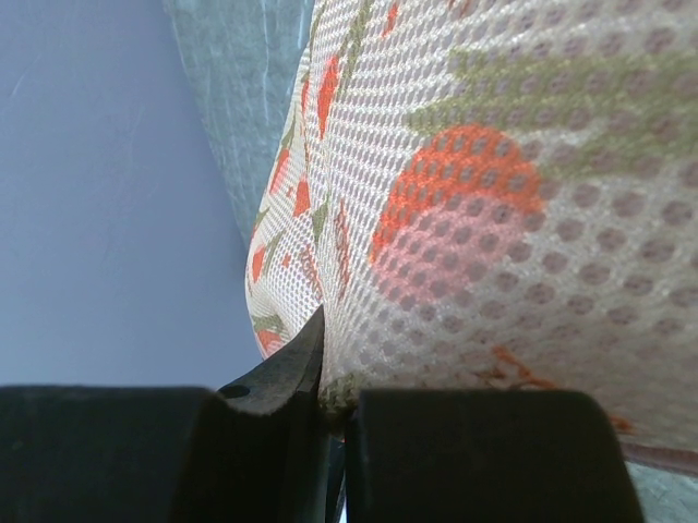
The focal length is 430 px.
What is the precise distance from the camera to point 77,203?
0.529m

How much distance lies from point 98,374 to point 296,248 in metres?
0.599

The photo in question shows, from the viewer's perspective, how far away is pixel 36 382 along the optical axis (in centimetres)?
58.0

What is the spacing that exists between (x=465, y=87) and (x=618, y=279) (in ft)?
0.146

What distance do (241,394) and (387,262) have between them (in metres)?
0.038

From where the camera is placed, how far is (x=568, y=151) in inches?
2.51

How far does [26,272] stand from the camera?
52.6cm

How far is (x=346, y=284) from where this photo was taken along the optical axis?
10.5 cm

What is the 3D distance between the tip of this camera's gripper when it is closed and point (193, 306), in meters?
0.588

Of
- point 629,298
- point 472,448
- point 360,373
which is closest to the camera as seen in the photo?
point 472,448

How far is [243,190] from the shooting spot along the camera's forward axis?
0.505 metres

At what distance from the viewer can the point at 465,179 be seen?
0.077 m

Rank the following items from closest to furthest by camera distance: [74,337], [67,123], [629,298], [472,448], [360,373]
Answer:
[472,448]
[629,298]
[360,373]
[67,123]
[74,337]

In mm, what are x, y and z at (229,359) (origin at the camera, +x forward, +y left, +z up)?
(760, 227, -177)

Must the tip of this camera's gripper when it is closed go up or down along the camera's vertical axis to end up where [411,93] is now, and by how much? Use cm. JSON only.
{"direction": "up", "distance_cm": 5.6}

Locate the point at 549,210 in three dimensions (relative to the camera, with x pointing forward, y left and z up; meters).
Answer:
(0.065, -0.029, 0.007)

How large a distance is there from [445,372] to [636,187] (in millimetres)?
41

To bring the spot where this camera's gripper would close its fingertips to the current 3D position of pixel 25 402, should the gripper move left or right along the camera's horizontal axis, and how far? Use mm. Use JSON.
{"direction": "left", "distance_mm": 21}

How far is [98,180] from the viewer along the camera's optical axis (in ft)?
1.745

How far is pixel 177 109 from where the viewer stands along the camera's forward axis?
1.803ft

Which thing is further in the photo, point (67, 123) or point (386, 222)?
point (67, 123)

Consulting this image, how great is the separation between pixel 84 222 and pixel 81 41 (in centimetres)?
21.2

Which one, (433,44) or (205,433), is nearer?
(205,433)

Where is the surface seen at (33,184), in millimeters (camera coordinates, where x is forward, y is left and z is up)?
(496, 379, 87)

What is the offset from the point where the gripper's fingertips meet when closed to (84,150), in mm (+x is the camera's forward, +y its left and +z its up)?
(362, 324, 149)
